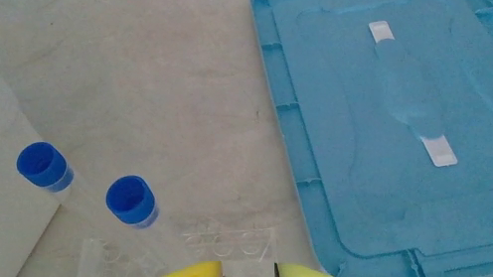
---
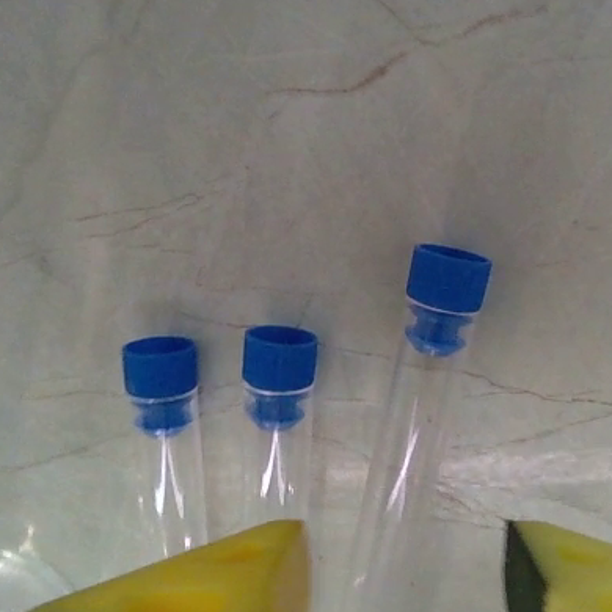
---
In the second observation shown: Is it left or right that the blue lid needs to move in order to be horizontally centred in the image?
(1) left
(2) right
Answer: (1)
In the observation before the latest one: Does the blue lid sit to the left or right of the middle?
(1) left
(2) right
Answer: (1)
